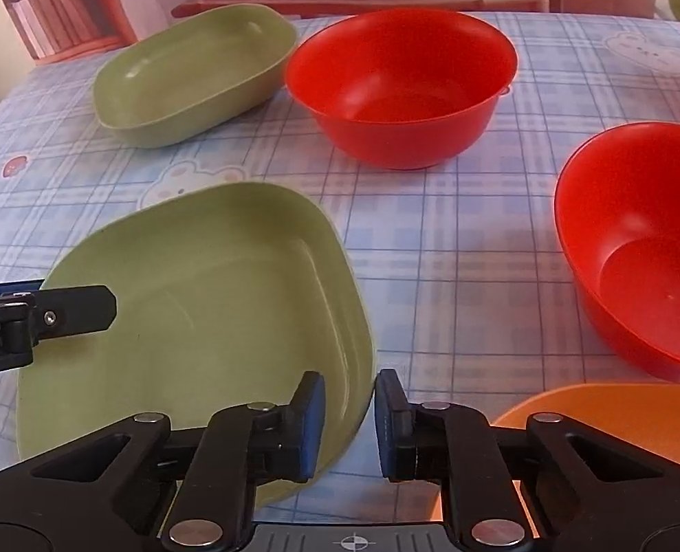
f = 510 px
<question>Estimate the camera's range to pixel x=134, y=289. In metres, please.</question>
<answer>0.207</answer>
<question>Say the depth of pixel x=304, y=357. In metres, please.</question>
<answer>0.176</answer>
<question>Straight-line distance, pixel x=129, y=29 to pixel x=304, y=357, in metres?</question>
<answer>0.588</answer>
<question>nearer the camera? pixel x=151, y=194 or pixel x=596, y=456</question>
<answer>pixel x=596, y=456</answer>
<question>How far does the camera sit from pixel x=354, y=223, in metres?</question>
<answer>0.243</answer>
